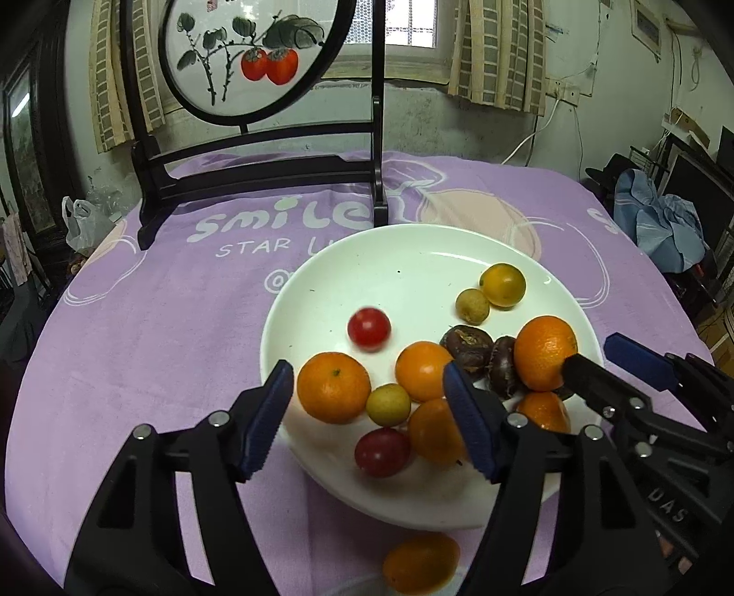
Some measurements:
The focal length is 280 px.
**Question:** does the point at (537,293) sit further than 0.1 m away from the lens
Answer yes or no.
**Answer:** yes

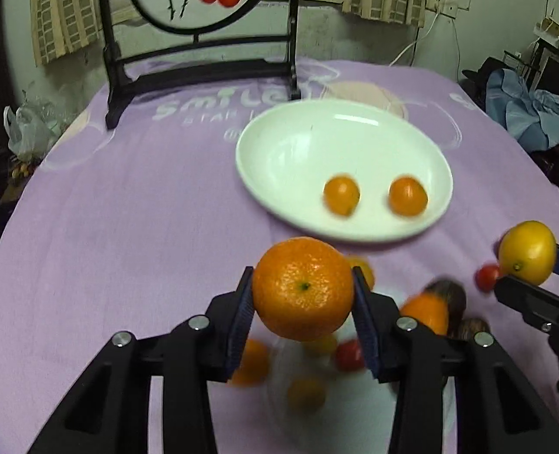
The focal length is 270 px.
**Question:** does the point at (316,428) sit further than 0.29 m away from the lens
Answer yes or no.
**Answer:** no

